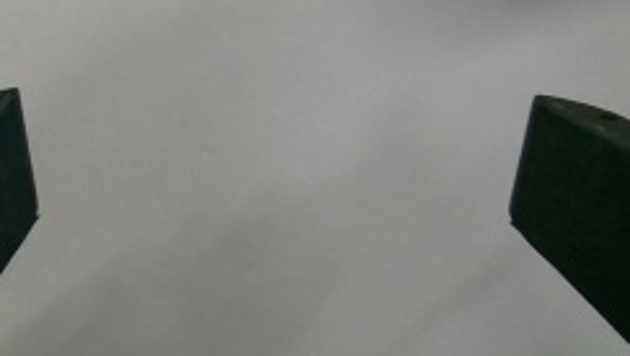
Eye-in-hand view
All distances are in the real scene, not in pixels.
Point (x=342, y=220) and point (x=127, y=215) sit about 52 mm from each other.
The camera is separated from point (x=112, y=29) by 154 mm.
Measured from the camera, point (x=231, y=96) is 150 mm away.
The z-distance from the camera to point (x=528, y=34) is 171 mm.
